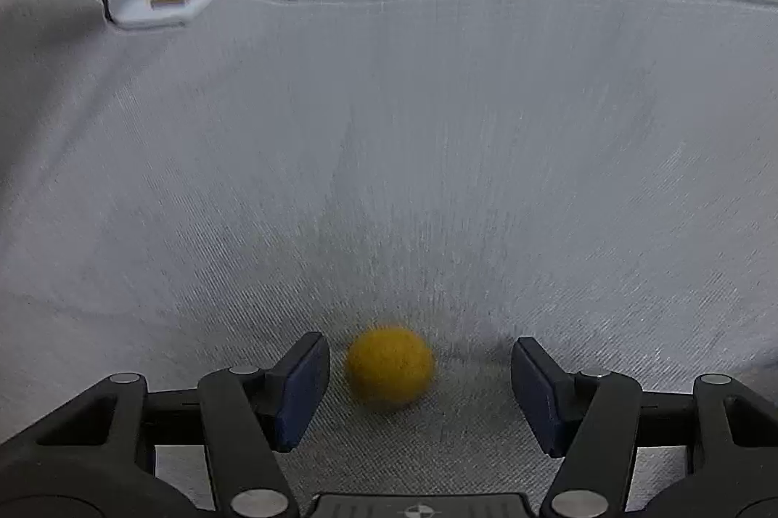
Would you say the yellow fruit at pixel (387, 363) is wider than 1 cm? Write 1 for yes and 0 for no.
1

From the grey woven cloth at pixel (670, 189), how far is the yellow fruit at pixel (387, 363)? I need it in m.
~0.124 m

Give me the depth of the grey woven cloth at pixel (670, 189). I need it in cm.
~19.3 cm

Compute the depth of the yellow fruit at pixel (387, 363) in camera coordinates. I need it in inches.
~6.1 in

